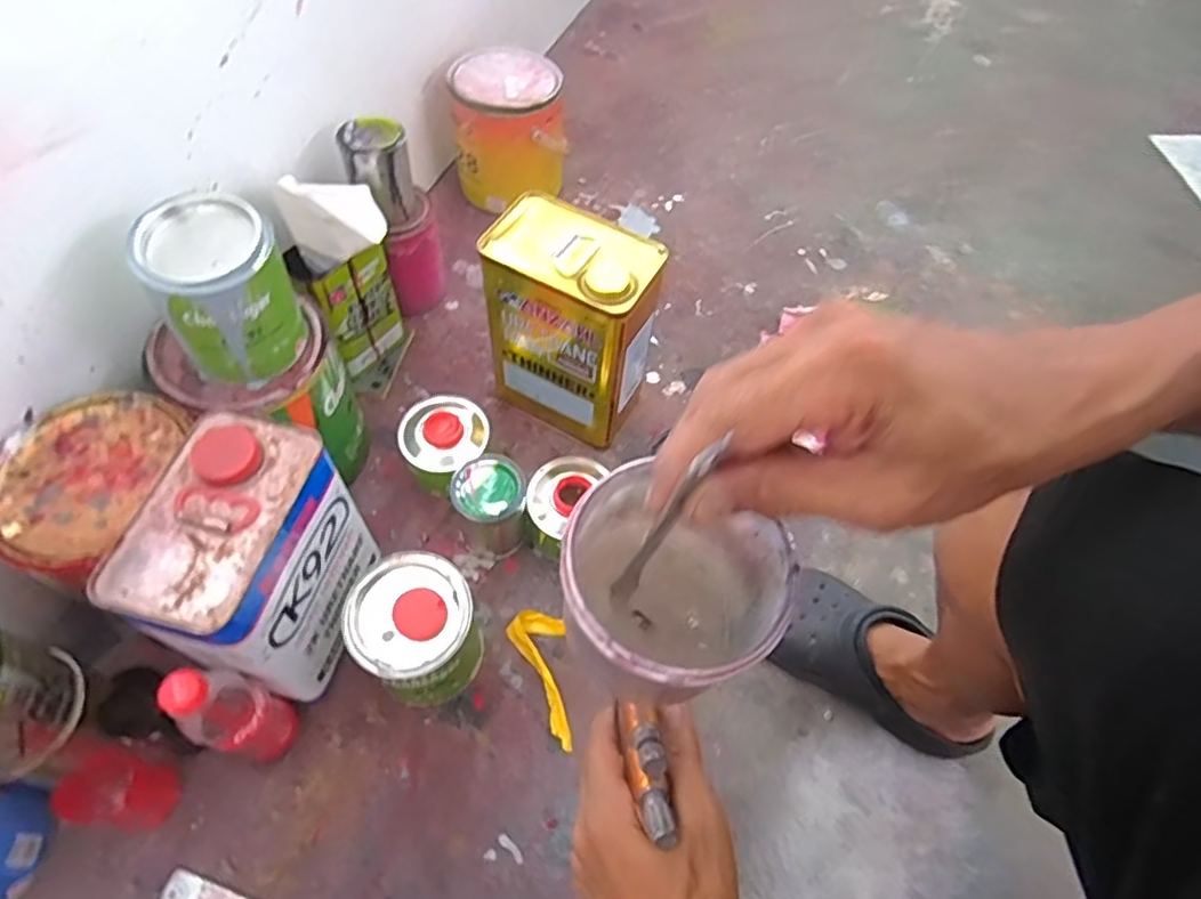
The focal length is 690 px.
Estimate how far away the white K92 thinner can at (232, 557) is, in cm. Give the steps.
Edge pixels: (100, 564), (329, 687)
Actual size ≈ 22.7 cm
Size in pixels = √((329 − 100)² + (687 − 564)²) = 260 px
Depth = focal length × actual size ÷ size in pixels = 690 × 22.7 ÷ 260 = 60.2 cm
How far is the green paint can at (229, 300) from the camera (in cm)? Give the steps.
Edge pixels: (167, 198), (279, 375)
Actual size ≈ 18.6 cm
Size in pixels = √((279 − 167)² + (375 − 198)²) = 209 px
Depth = focal length × actual size ÷ size in pixels = 690 × 18.6 ÷ 209 = 61.4 cm
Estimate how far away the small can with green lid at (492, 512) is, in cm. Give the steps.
Edge pixels: (492, 453), (493, 557)
Actual size ≈ 11.2 cm
Size in pixels = √((493 − 492)² + (557 − 453)²) = 104 px
Depth = focal length × actual size ÷ size in pixels = 690 × 11.2 ÷ 104 = 74.3 cm
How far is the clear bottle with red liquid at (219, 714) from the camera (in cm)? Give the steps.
Edge pixels: (156, 691), (298, 734)
Actual size ≈ 12.6 cm
Size in pixels = √((298 − 156)² + (734 − 691)²) = 148 px
Depth = focal length × actual size ÷ size in pixels = 690 × 12.6 ÷ 148 = 58.7 cm
